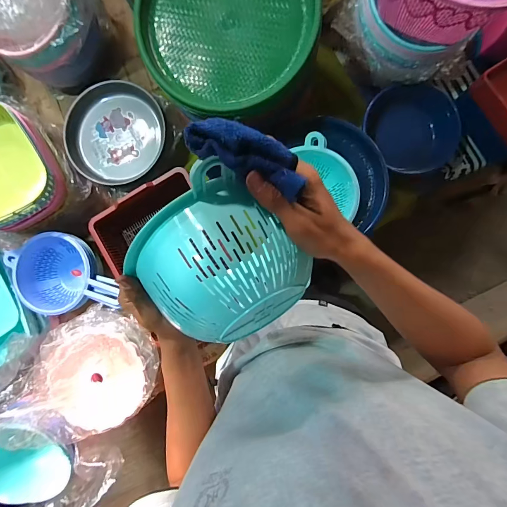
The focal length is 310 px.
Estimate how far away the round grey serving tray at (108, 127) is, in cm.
92.7
